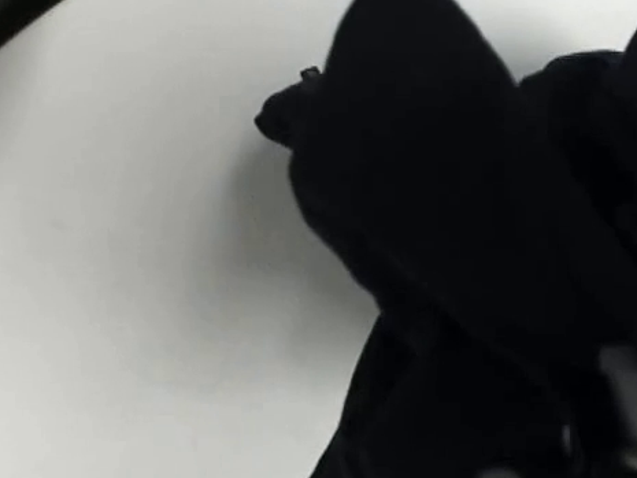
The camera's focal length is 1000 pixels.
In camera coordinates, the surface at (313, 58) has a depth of 54.3 cm.
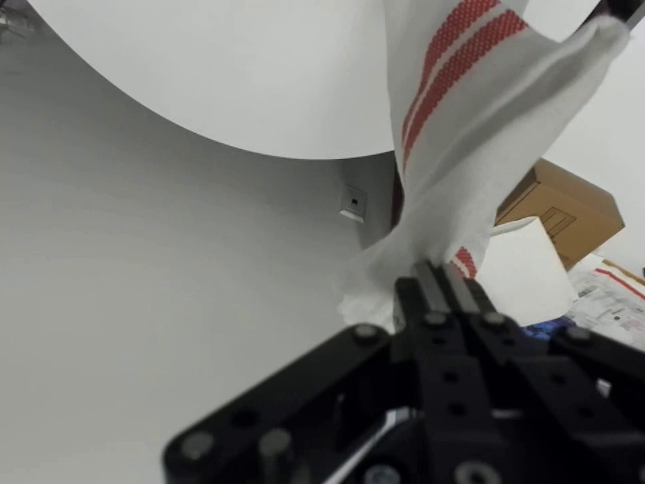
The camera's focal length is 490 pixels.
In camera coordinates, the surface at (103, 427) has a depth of 74.6 cm.
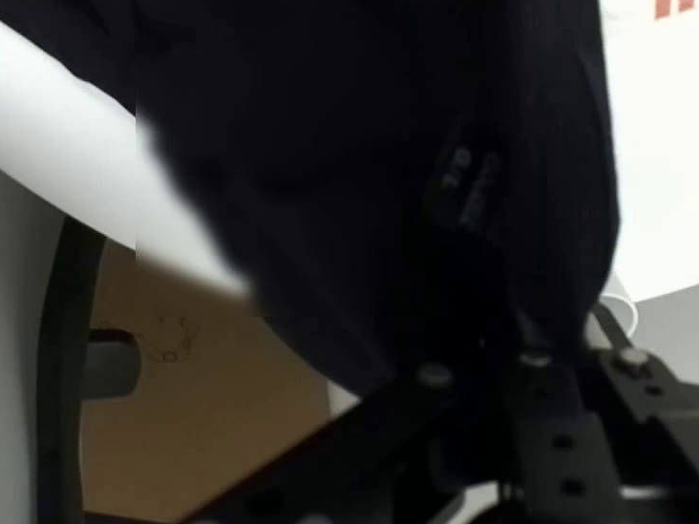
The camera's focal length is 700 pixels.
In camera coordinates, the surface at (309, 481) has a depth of 9.7 cm.
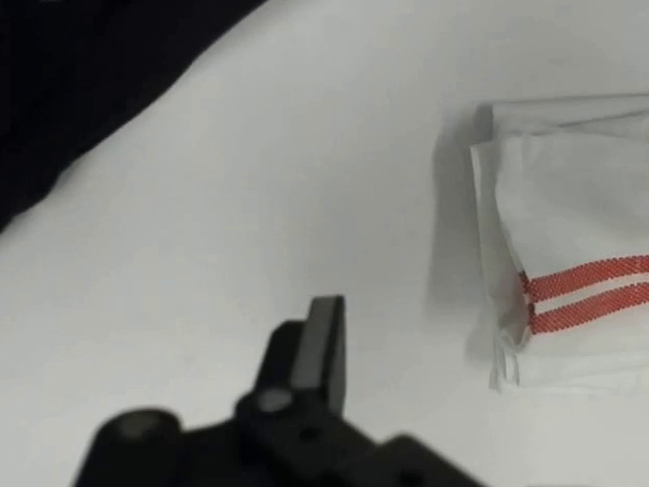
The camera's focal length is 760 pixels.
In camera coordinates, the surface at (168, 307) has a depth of 40.2 cm.
